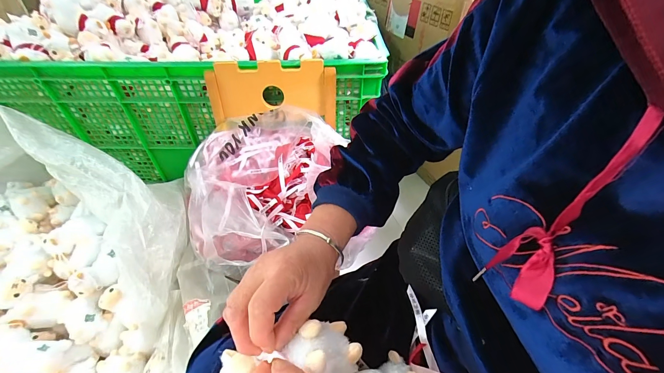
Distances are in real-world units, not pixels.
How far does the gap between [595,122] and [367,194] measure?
21.0 centimetres

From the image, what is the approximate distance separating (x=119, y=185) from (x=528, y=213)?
0.69 metres

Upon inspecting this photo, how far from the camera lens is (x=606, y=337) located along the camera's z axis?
18.2 centimetres

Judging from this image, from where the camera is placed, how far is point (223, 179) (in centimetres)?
64.6

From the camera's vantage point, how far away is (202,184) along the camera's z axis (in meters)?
0.64

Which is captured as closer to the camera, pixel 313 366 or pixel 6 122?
pixel 313 366

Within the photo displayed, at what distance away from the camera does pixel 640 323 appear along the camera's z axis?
6.62 inches

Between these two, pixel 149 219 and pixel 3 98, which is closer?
pixel 149 219

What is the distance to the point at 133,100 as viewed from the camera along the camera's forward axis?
713mm

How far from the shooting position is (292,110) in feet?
2.14

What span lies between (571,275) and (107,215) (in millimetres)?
730

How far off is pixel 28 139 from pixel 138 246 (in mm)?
362

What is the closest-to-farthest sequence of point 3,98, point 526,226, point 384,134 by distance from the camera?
point 526,226 < point 384,134 < point 3,98

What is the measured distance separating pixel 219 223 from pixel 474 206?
1.670 ft

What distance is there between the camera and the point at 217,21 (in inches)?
39.68

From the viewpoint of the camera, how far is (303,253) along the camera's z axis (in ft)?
0.92

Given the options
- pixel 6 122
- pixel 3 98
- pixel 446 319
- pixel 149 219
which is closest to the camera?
pixel 446 319

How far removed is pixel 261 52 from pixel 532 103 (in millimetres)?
681

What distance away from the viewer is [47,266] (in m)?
0.64

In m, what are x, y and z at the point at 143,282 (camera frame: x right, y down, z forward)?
(-0.326, 0.166, 0.512)

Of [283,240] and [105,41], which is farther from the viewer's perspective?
[105,41]

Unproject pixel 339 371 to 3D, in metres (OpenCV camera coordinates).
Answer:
(0.007, 0.164, 0.263)

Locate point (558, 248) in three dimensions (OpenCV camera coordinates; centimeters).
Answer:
(16.2, 4.4, 21.2)
